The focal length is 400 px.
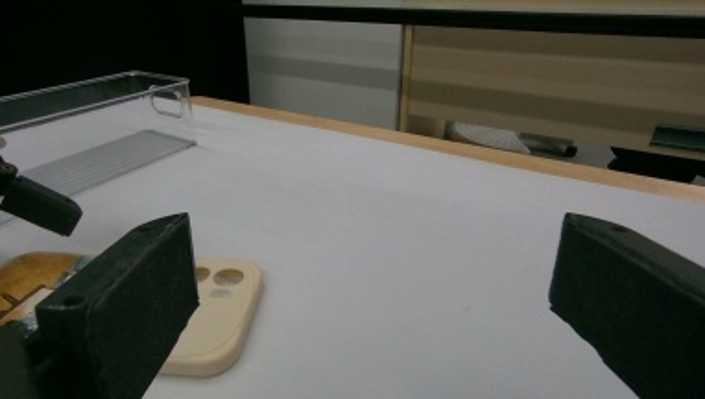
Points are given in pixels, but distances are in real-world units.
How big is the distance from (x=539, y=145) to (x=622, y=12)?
0.985 metres

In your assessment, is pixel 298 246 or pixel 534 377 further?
pixel 298 246

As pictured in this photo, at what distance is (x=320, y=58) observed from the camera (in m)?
1.599

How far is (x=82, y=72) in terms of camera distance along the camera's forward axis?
119.2 centimetres

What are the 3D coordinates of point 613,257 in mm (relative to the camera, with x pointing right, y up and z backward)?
(49, -11, -77)

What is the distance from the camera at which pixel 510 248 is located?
287 millimetres

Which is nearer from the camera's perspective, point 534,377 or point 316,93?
point 534,377

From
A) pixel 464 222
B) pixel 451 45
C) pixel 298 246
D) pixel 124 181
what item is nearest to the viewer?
pixel 298 246

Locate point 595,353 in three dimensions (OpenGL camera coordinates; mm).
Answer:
(123, -78, -206)

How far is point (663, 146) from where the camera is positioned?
4.031 feet

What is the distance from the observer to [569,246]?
8.7cm

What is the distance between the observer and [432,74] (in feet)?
4.786

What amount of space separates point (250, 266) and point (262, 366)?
68 millimetres

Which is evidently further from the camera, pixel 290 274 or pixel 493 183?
pixel 493 183

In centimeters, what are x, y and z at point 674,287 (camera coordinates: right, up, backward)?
(5.1, -1.4, -6.5)

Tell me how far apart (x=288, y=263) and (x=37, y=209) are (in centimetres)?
15.8

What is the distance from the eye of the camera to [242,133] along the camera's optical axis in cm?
49.9

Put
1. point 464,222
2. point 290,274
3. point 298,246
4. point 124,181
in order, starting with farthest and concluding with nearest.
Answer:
point 124,181
point 464,222
point 298,246
point 290,274

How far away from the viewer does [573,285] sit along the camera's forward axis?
3.40 inches

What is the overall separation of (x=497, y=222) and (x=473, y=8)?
1158mm

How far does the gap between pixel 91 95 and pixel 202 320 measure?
1.112ft

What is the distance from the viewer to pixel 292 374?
0.195 metres

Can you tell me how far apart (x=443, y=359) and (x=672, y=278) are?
0.153 m
